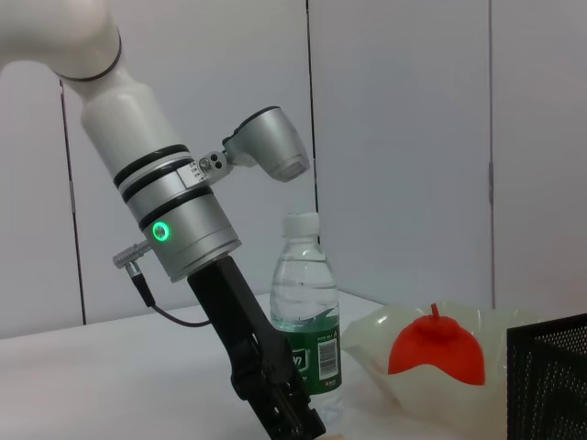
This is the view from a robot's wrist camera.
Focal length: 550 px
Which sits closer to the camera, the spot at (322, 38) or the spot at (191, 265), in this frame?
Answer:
The spot at (191, 265)
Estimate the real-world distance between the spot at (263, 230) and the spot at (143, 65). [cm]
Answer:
~32.3 cm
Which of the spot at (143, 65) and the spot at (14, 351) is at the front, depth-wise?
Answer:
The spot at (14, 351)
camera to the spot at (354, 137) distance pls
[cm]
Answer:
~87.1 cm
